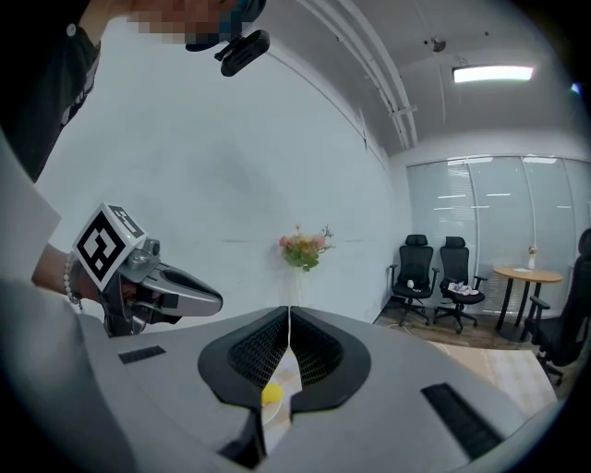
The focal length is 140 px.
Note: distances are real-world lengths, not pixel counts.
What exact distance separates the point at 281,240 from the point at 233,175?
27.4cm

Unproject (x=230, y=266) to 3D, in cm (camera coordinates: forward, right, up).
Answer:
(40.8, -20.2, -9.4)

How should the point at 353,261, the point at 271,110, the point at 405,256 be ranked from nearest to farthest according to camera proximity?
the point at 271,110
the point at 353,261
the point at 405,256

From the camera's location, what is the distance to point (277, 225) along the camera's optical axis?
1.733ft

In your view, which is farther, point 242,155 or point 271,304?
point 271,304

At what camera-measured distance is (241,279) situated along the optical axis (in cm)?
43.1

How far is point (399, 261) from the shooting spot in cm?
200.8

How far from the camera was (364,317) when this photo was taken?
3.984ft

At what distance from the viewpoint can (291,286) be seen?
573 millimetres

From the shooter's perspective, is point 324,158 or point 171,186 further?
point 324,158

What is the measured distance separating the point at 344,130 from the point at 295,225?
97.3cm

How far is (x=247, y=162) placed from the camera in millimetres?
438

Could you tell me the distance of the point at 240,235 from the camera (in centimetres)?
43.2

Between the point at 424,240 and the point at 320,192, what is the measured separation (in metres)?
2.138

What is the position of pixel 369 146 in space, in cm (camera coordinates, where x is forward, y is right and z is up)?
(133.9, 86.4, 104.1)

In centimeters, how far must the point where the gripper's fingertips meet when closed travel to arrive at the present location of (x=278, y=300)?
47.3

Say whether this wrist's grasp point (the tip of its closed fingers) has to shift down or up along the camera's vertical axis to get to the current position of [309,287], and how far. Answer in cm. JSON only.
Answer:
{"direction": "down", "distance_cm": 19.7}

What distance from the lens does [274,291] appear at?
0.517 metres

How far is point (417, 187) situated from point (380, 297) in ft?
6.284

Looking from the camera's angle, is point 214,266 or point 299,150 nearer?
point 214,266

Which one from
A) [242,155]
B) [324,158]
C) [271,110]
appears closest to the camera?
[242,155]

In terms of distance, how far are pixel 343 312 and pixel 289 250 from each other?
71.2cm

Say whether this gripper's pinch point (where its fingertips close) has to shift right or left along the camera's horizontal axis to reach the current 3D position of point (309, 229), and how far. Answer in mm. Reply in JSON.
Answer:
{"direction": "right", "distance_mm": 76}

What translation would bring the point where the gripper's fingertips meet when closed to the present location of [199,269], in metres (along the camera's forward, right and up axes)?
(0.240, -0.263, -0.041)

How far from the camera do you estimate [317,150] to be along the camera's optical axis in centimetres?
69.4

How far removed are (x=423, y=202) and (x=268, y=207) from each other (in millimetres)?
2622

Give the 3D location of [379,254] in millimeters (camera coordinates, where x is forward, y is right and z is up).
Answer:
(1429, 946, -206)
